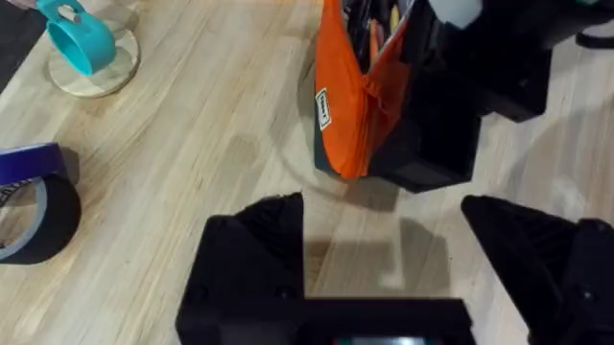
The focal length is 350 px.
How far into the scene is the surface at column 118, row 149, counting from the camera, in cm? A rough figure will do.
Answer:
37 cm
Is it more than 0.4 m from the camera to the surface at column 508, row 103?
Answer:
nope
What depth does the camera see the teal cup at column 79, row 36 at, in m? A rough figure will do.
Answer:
0.31 m
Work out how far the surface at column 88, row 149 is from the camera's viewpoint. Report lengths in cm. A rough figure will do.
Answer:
37 cm
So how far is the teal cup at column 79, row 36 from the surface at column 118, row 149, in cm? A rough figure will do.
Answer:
11 cm
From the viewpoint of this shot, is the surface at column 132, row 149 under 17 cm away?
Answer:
nope
